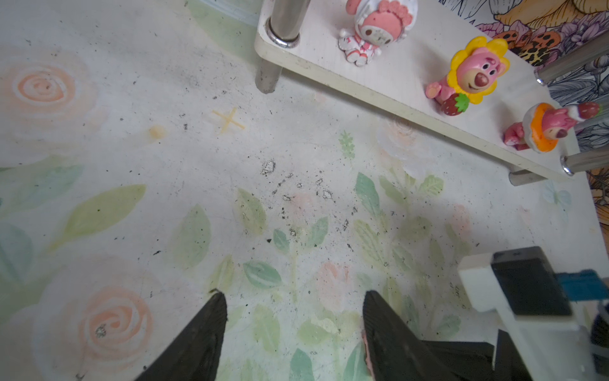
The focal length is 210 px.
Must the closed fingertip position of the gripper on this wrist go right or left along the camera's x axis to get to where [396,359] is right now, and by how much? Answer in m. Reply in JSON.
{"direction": "right", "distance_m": 0.032}

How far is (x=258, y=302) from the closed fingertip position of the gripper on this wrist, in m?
0.106

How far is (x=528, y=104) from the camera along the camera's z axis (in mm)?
331

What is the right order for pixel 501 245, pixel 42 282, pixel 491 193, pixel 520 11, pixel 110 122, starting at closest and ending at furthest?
pixel 42 282 < pixel 110 122 < pixel 501 245 < pixel 491 193 < pixel 520 11

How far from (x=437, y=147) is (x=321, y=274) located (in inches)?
10.37

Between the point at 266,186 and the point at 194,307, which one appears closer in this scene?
the point at 194,307

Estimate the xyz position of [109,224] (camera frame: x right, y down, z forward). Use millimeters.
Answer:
(-141, 29, 160)

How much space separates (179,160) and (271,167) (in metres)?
0.084

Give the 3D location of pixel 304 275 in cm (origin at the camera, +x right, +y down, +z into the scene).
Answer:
(0.7, 8.2, 20.5)

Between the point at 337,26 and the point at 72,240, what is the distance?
278 millimetres

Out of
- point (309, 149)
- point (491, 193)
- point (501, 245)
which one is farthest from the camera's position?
point (491, 193)

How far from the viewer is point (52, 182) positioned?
154 mm

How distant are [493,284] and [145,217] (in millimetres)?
252

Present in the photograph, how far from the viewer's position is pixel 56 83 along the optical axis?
17.0 centimetres

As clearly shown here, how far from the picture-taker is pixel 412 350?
6.2 cm

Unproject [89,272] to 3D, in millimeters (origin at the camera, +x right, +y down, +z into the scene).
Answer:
(-145, 59, 150)

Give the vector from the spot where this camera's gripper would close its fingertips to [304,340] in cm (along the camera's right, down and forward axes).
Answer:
(0.7, 8.0, 9.6)

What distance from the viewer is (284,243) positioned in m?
0.205

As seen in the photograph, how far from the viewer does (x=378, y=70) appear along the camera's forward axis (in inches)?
8.56

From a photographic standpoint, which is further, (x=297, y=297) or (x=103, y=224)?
(x=297, y=297)

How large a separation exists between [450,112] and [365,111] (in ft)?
0.325

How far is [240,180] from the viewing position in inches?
8.05

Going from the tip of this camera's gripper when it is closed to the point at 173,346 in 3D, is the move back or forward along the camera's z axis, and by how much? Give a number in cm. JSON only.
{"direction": "back", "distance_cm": 2.9}

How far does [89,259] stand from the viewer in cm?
15.1

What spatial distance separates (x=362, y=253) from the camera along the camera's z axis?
23.3 cm

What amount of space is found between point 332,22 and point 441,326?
0.334 m

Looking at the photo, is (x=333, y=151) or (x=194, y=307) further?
(x=333, y=151)
